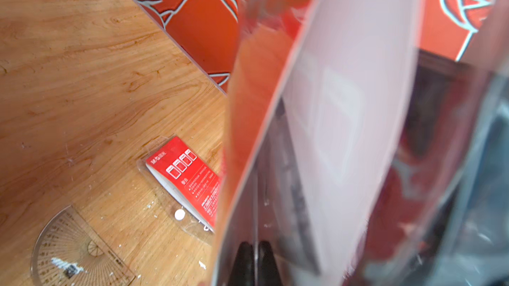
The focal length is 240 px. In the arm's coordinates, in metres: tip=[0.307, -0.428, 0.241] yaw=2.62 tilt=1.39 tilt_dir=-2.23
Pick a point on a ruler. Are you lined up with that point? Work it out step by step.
Ruler: pixel (80, 275)
Where the gripper would land, going straight down: below the image
Error right in the image ≈ -0.042 m
Error up in the image ≈ 0.045 m
Image right, in the arm's axes = (cos(yaw), sin(yaw)) = (cos(2.62), sin(2.62)) = (-0.867, 0.498)
Image up, in the arm's axes = (-sin(yaw), cos(yaw)) = (-0.498, -0.867)
Move = error right × image right + error up × image up = -0.042 × (-0.867, 0.498) + 0.045 × (-0.498, -0.867) = (0.014, -0.060) m
New position = tip + move = (0.307, -0.428) + (0.014, -0.060) = (0.321, -0.488) m
Length of the move = √(0.014² + (-0.060)²) = 0.062 m
Lined up (within 0.02 m)? 0.062 ≥ 0.02, so no
